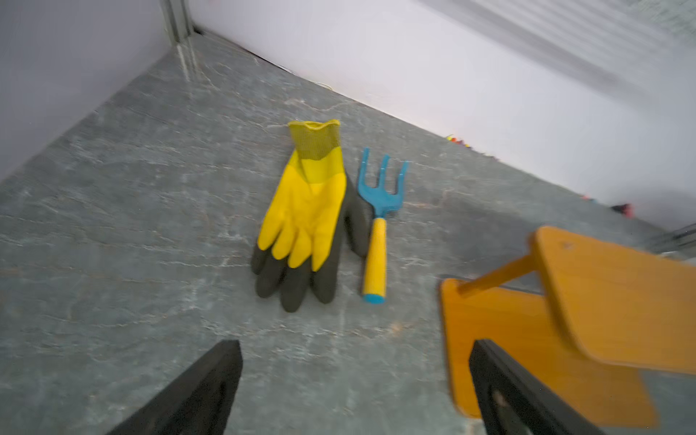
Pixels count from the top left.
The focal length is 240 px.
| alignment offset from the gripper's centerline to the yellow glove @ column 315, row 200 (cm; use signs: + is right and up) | -4.3, -3.4 |
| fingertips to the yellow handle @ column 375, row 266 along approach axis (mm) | 163 |
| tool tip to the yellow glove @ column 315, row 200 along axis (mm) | 215 |
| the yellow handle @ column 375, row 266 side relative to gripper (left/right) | right |
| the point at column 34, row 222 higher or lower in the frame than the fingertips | higher |
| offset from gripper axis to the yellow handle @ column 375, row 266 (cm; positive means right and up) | 2.9, -8.8 |
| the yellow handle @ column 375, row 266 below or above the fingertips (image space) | above |
